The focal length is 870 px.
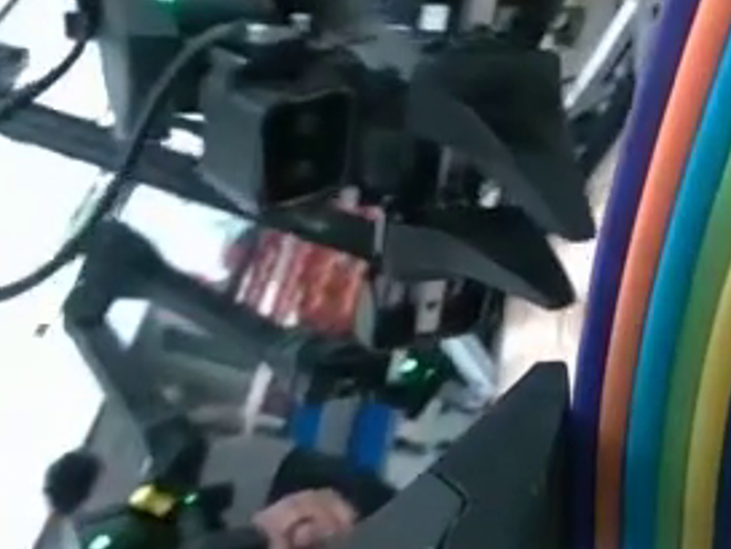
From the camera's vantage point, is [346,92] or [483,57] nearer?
[483,57]

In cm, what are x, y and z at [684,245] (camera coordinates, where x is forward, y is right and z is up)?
(7.8, 3.0, 0.3)

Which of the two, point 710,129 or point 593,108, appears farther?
point 593,108

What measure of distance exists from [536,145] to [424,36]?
0.05m

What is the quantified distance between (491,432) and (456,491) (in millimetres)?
13

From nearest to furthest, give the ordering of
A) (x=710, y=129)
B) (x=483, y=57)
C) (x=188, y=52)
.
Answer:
1. (x=710, y=129)
2. (x=483, y=57)
3. (x=188, y=52)

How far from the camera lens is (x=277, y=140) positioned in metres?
0.31

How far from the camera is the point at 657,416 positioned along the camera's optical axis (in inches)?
3.36

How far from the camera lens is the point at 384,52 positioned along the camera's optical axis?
12.34 inches

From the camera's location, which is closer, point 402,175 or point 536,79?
point 536,79

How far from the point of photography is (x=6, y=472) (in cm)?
252.2

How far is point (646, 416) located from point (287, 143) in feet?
0.78

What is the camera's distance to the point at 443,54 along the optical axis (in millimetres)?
285

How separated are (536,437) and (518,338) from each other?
2.280 feet

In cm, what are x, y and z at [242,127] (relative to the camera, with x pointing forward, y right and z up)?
(30.8, -4.0, 5.0)

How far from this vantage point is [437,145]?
325 millimetres

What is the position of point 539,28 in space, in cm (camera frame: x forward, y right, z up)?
(30.4, 6.2, 8.9)

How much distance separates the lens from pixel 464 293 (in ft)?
1.23

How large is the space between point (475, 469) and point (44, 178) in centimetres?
283.0

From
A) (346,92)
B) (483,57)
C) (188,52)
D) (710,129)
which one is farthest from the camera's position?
(188,52)

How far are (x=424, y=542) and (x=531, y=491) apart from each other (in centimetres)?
1.2

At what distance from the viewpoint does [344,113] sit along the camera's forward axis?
1.046 feet

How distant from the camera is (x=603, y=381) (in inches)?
3.53
